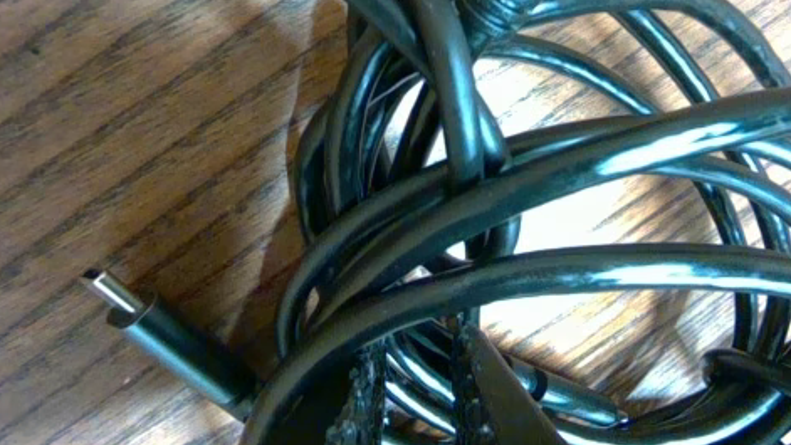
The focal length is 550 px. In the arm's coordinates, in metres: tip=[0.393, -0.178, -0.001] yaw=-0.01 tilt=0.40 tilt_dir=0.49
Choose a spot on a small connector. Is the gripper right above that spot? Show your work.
Small connector: at (188, 351)
Where the gripper would land: (417, 352)
Error right in the picture ≈ -0.037 m
Error up in the picture ≈ 0.007 m
Picture right, in the arm's axes = (cos(yaw), sin(yaw)) = (cos(-0.01), sin(-0.01)) = (1.000, -0.010)
Picture up, in the arm's axes = (-sin(yaw), cos(yaw)) = (0.010, 1.000)
Move = error right · picture right + error up · picture up = -0.037 · (1.000, -0.010) + 0.007 · (0.010, 1.000) = (-0.037, 0.007) m
New position = tip + move = (0.393, -0.178) + (-0.037, 0.007) = (0.356, -0.171) m
Length of the move = √((-0.037)² + 0.007²) = 0.038 m
Lined up (within 0.02 m)? 0.038 ≥ 0.02, so no
